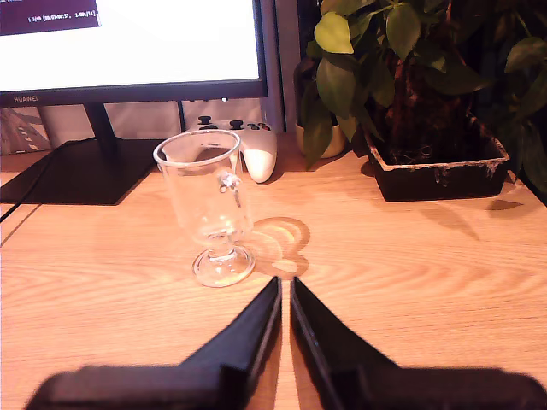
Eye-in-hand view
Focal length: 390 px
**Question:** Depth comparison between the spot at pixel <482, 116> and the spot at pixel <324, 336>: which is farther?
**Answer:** the spot at pixel <482, 116>

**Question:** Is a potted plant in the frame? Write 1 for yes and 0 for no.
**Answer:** 1

